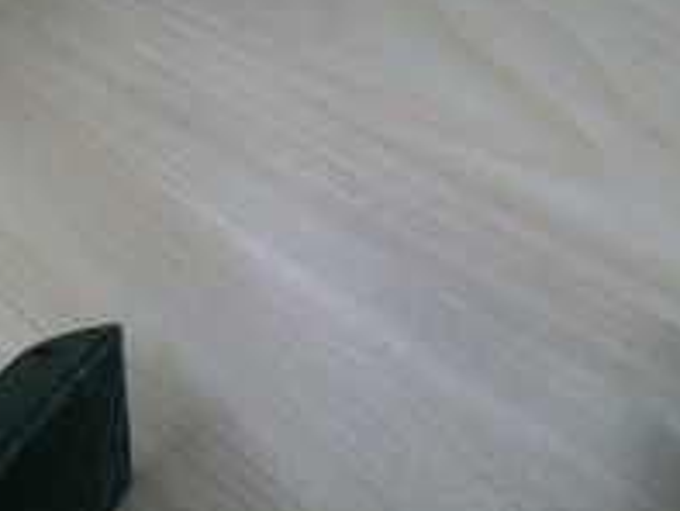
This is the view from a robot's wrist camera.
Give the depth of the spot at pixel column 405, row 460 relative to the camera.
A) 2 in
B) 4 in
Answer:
B
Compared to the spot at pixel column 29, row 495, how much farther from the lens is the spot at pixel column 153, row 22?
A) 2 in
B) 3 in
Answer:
B
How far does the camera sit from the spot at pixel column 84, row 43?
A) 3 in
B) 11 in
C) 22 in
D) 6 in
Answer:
D
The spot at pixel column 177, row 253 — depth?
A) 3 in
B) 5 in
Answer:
B
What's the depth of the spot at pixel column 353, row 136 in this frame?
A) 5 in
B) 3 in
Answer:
A
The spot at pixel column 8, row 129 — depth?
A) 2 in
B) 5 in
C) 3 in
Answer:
B
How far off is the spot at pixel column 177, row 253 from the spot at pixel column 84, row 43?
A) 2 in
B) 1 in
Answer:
A
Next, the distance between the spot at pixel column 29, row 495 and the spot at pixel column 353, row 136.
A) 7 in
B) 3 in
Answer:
B
